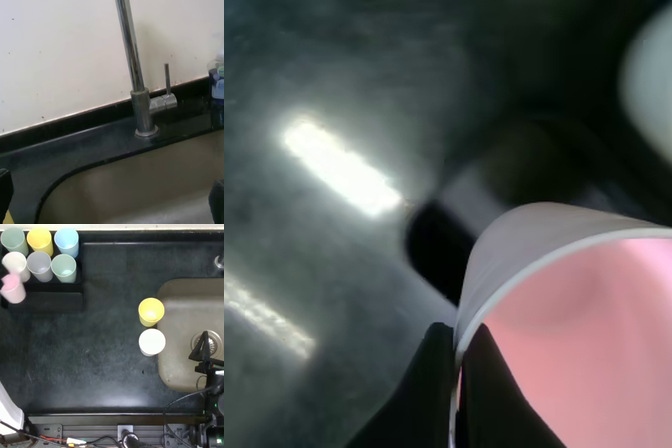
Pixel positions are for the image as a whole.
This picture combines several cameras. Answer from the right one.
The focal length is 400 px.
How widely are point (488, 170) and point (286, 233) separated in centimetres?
11.4

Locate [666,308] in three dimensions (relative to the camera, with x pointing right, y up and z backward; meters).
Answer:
(0.068, -0.026, -0.127)

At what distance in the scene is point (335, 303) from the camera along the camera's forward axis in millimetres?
232

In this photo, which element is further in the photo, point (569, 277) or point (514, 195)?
point (514, 195)

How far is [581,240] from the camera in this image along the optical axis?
0.260 ft

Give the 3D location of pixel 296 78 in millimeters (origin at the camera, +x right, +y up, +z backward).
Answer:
(-72, 69, -188)

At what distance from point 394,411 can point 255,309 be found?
0.20 meters

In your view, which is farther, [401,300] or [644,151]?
[401,300]

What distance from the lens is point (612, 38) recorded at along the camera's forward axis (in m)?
0.18

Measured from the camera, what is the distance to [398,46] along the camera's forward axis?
182mm

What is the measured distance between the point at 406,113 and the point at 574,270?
0.343ft

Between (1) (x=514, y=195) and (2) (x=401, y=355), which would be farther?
(2) (x=401, y=355)

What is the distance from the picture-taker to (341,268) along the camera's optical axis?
22.3 cm

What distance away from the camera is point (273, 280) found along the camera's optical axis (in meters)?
0.23

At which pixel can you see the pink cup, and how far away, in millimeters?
[631,336], 136 millimeters

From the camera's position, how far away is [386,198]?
0.681ft

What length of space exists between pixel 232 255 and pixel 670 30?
241 mm

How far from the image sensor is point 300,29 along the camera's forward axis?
0.594 feet
